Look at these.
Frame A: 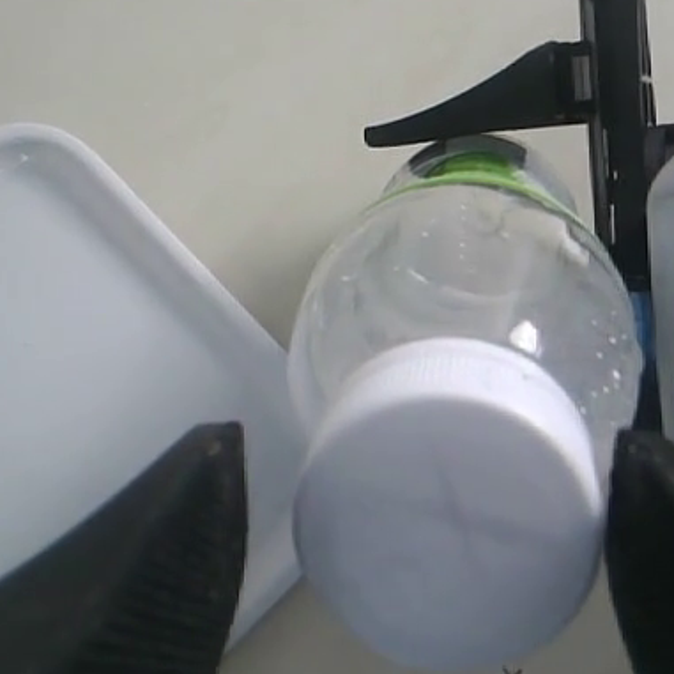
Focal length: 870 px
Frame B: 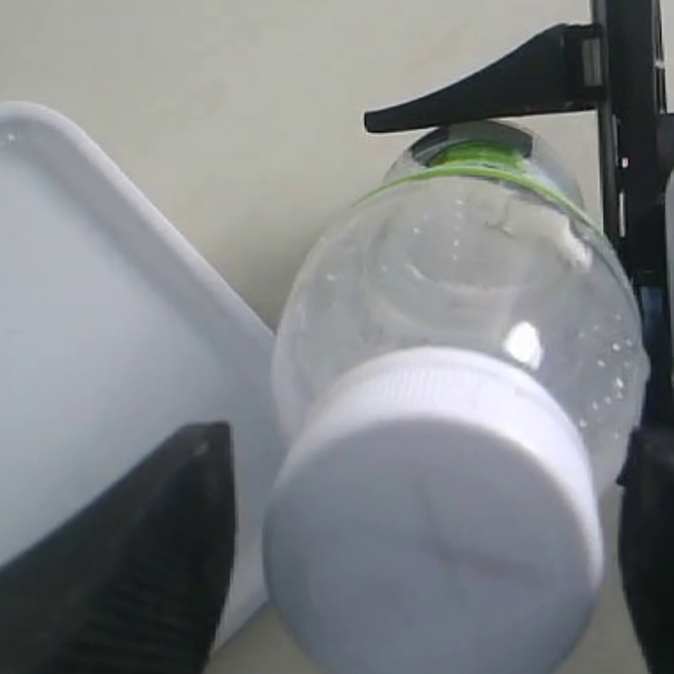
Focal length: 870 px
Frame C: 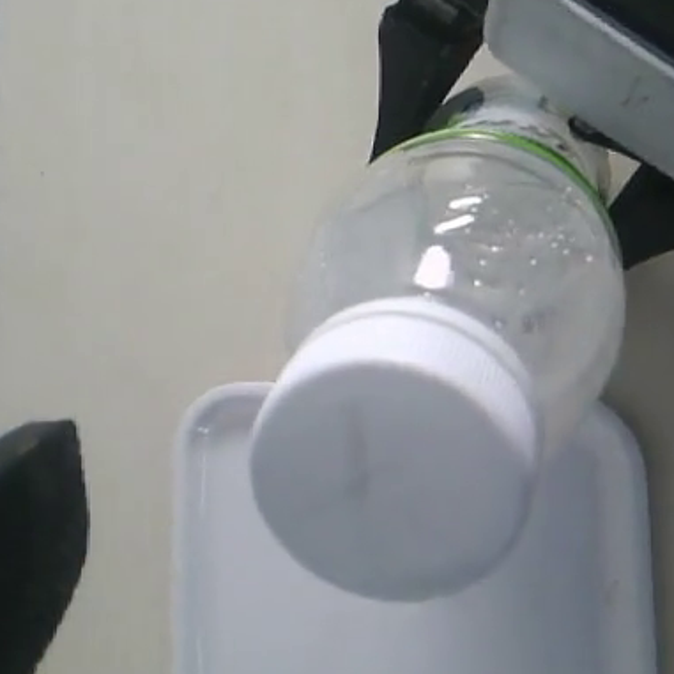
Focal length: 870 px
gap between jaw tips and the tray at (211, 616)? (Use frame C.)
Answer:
I'd put it at 11.2 inches.
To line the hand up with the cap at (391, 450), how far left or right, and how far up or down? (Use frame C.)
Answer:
Translate 0.3 inches to the left and 0.4 inches up.
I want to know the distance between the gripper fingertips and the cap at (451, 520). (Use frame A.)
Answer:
Around 0.7 inches to the cap at (451, 520).
